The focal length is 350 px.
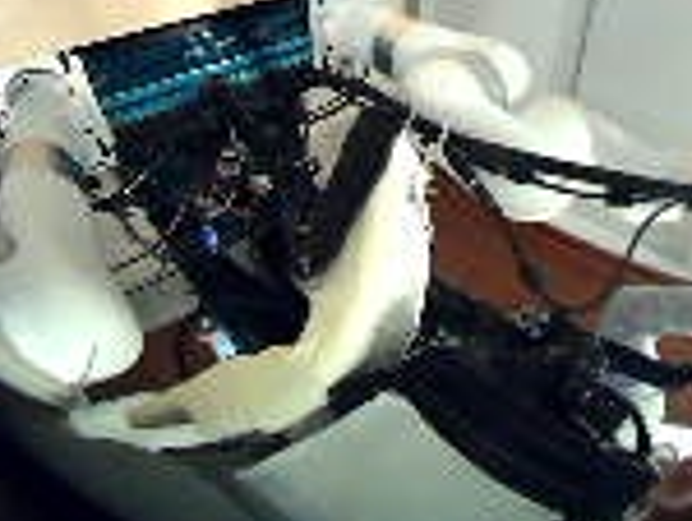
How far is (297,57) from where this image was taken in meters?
0.493

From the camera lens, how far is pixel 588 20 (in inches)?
30.26

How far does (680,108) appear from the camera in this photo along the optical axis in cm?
77.1

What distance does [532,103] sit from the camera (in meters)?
0.303

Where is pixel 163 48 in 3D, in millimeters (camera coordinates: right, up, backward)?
(-243, 215, -388)

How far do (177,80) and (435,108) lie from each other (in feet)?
1.140

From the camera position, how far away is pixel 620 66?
0.810 m

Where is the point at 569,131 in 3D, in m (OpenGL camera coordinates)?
(0.196, 0.090, -0.273)

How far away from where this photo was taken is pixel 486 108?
279 mm

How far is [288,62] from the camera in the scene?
0.493m

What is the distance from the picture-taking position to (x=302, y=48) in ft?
1.583

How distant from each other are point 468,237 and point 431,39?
4.737 ft

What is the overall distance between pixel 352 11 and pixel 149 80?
29.8cm

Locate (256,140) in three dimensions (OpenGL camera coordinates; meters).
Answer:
(-0.107, 0.128, -0.422)

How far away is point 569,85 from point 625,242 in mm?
728

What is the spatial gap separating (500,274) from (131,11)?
5.289 ft

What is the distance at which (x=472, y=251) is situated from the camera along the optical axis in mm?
1686

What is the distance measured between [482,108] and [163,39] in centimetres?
38.5
